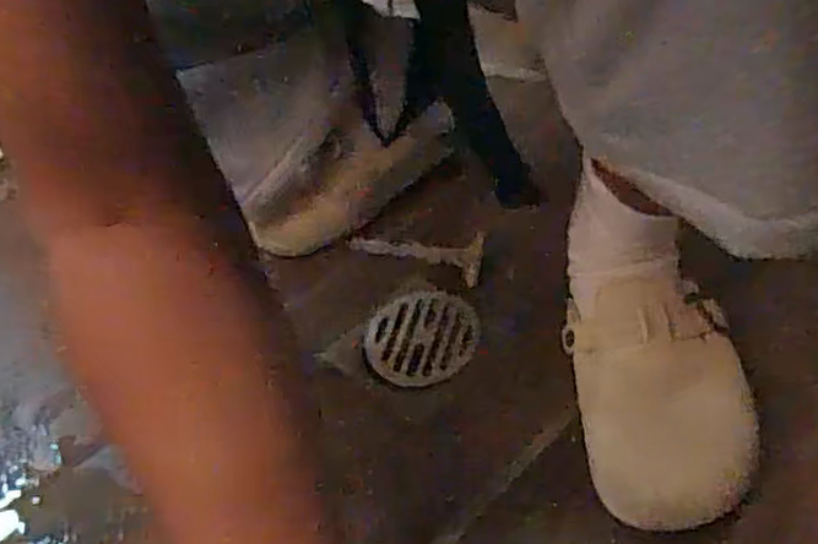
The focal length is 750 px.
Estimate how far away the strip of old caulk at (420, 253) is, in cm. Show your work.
Edge pixels: (350, 249), (485, 245)
Actual size ≈ 10.8 cm
Apparent size = √((485 − 350)² + (249 − 245)²) = 135 px
Depth = focal length × actual size / apparent size = 750 × 10.8 / 135 = 60.0 cm
